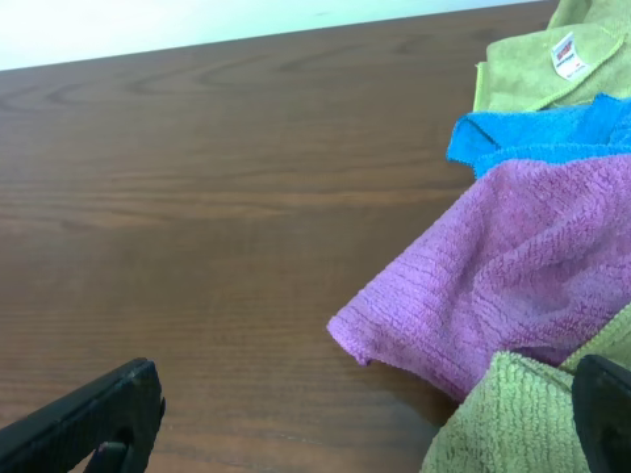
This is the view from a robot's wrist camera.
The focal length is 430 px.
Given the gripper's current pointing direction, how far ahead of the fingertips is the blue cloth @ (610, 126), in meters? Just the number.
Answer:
0.239
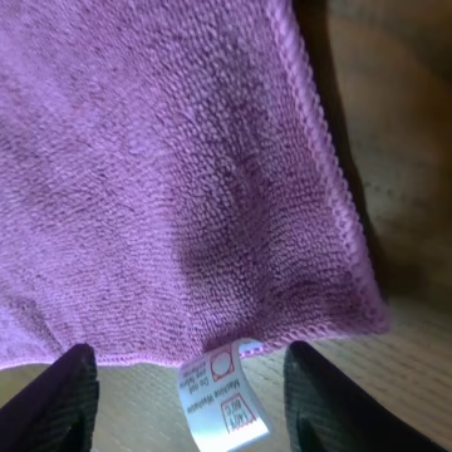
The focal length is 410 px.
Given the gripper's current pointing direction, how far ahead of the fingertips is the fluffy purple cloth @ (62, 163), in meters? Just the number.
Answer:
0.054
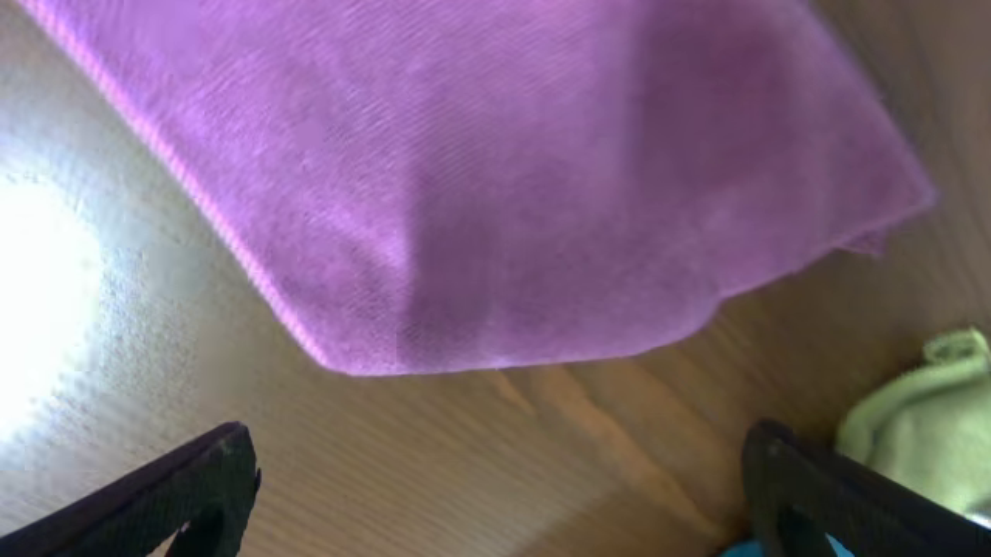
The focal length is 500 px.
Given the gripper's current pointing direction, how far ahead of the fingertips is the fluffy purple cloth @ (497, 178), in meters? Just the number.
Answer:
0.106
